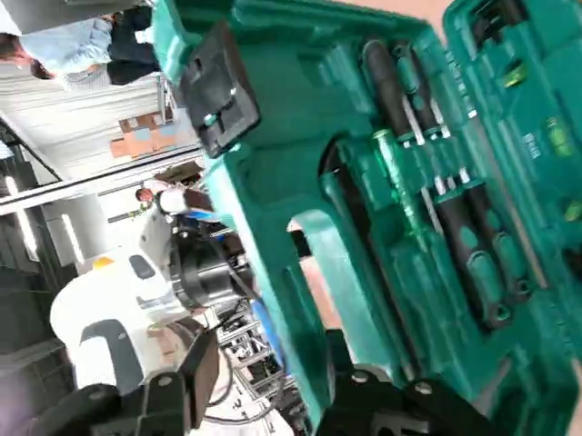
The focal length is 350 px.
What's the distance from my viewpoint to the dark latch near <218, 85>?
Around 143 mm
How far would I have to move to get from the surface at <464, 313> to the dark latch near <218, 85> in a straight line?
Around 193 mm
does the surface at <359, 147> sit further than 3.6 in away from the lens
Yep
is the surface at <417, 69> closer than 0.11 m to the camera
Nope
